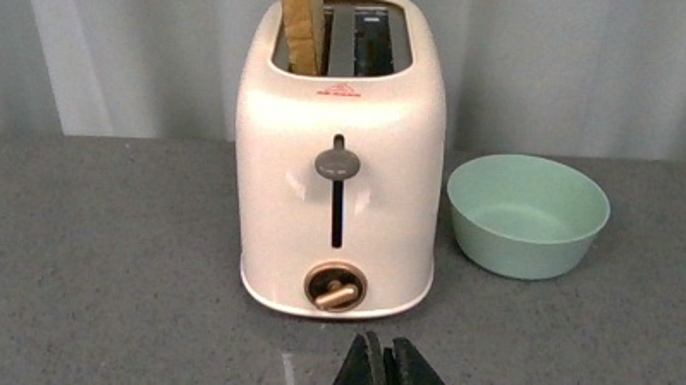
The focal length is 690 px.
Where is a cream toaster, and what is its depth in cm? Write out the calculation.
Position in the image: (337, 146)
Opposite edges: (238, 156), (442, 156)
Size in pixels = 442 - 238 = 204 px
Physical size ~ 12.2 cm
Depth = focal length * physical size / size in pixels = 690 * 12.2 / 204 = 41.3 cm
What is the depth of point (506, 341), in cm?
45.6
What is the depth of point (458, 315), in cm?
47.7
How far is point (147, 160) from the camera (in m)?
0.666
